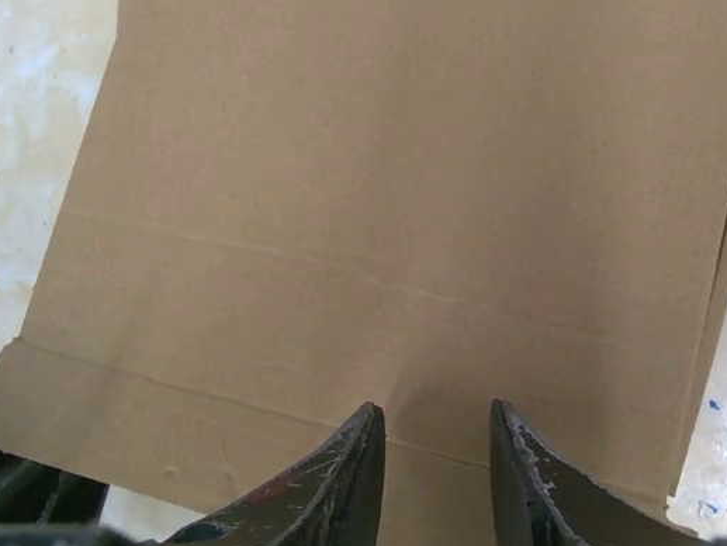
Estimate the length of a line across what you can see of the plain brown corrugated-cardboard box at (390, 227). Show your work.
Real size ≈ 19.8 cm
Opposite edges: (85, 133), (719, 328)
Size in pixels = √((719 - 85)² + (328 - 133)²) = 663 px
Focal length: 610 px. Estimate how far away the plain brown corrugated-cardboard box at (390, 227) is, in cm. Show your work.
Depth = focal length × real size / size in pixels = 610 × 19.8 / 663 = 18.2 cm
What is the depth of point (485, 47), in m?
0.168
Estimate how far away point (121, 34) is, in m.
0.193
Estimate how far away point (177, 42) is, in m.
0.188
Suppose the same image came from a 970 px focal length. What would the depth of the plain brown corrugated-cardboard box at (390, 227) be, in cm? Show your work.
Depth = focal length × real size / size in pixels = 970 × 19.8 / 663 = 29.0 cm
